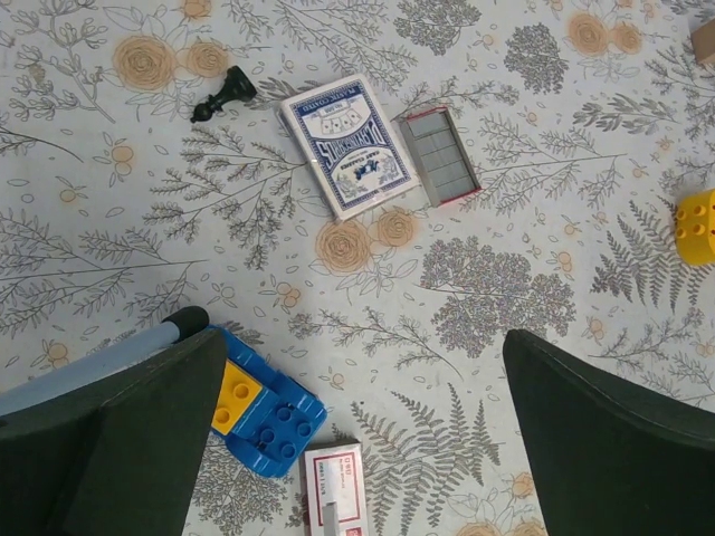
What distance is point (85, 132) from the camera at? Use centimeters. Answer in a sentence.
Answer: Point (85, 132) sits 31.6 cm from the camera.
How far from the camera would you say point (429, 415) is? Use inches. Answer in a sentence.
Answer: Point (429, 415) has a depth from the camera of 13.4 in.
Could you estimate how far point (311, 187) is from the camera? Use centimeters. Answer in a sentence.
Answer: Point (311, 187) has a depth from the camera of 34.2 cm.
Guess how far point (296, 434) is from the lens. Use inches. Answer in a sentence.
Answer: The distance from the camera to point (296, 434) is 11.8 in.
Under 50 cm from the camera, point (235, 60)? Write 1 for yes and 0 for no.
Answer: 1
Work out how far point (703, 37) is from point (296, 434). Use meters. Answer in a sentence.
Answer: The Euclidean distance from point (703, 37) to point (296, 434) measures 0.487 m.
